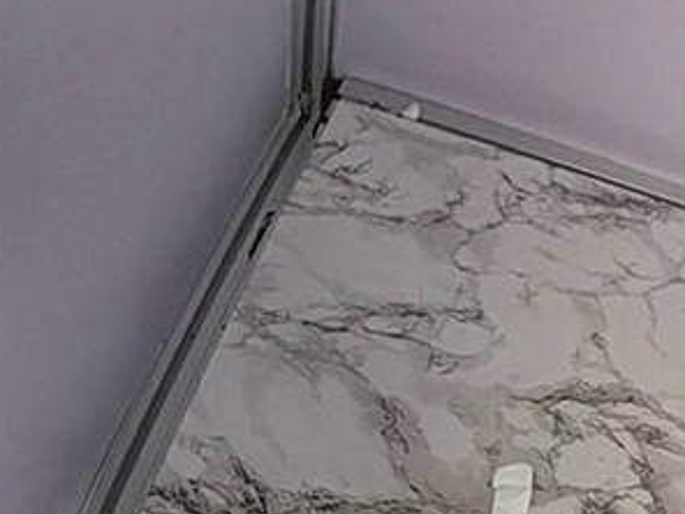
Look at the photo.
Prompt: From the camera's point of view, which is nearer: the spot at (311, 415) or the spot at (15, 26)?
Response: The spot at (15, 26).

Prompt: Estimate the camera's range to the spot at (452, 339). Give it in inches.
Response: 21.0 inches.

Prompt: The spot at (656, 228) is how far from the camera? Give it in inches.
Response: 23.5 inches.

